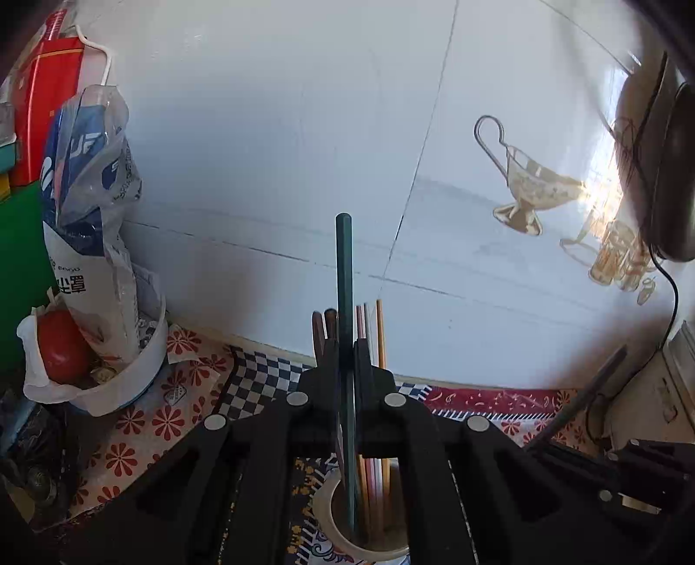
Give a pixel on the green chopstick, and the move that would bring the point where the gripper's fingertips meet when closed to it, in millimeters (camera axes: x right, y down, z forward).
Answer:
[343,270], offset (-2, -39, -12)

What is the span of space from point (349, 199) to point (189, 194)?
0.15m

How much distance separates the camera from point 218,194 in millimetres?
208

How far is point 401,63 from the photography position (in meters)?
0.14

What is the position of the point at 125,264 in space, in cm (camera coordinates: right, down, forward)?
(-17.5, -1.3, 15.5)

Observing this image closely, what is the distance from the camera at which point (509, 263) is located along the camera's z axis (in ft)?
0.69

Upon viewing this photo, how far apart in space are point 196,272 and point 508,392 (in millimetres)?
427

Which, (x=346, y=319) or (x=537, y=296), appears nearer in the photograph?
(x=346, y=319)

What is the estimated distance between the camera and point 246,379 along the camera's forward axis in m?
0.30

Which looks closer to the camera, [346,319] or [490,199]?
[346,319]

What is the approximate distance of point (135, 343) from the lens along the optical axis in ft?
0.59

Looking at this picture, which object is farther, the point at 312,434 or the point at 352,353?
the point at 352,353

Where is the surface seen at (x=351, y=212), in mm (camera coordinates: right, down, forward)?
(3, -53, 206)

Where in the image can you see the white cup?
[323, 517]

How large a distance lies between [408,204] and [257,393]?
26.9 cm

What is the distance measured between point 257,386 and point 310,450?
0.27 m

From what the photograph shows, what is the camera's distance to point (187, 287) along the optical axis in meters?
0.27

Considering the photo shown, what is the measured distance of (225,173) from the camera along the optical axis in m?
0.20

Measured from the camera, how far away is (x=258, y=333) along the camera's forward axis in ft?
0.97

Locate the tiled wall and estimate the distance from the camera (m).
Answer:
(269, 144), 0.180 m
